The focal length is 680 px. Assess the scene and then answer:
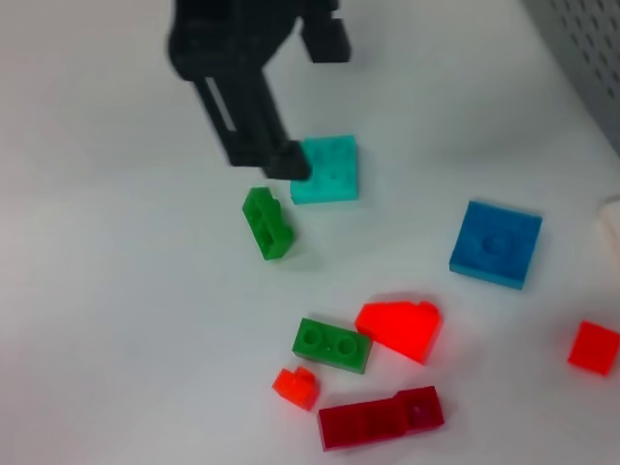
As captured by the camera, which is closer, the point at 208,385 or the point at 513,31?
the point at 208,385

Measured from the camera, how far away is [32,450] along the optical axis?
0.313 metres

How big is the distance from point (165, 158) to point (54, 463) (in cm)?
15.7

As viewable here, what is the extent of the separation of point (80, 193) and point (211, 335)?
113 millimetres

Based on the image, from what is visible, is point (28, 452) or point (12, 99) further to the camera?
point (12, 99)

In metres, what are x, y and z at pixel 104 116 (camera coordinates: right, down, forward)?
(-0.114, -0.064, 0.383)

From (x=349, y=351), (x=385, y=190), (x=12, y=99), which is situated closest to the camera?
(x=349, y=351)

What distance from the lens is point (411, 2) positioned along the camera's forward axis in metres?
0.370

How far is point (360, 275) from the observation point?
0.314m

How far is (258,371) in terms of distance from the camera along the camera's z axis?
1.003 ft

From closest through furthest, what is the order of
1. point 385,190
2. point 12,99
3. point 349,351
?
point 349,351, point 385,190, point 12,99

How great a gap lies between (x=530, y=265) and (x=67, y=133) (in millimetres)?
255

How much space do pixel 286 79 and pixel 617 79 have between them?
0.545 feet

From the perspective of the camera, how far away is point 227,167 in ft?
1.158

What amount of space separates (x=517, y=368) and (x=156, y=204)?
0.631 feet

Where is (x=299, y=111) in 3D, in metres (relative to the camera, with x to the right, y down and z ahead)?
(-0.005, -0.063, 0.358)

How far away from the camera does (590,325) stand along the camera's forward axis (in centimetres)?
27.2

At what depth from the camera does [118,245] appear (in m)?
0.348

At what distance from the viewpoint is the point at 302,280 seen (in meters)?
0.319

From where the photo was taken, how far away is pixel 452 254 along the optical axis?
0.972ft

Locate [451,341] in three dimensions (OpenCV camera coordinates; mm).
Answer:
(61, 47, 293)

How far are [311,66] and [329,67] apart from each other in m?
0.010

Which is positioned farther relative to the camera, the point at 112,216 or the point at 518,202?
the point at 112,216
